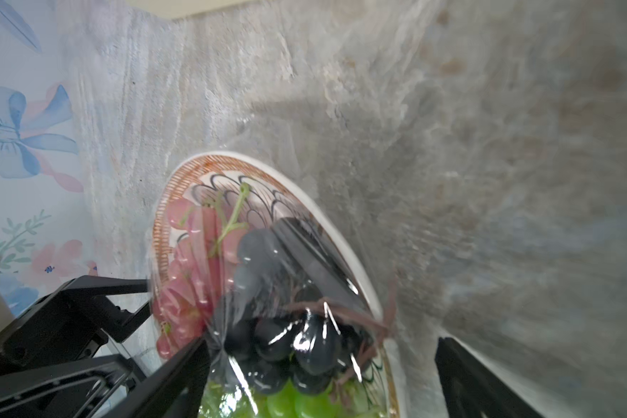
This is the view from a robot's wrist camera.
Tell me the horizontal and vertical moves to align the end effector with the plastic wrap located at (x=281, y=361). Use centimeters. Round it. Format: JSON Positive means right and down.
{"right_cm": -2, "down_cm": 1}
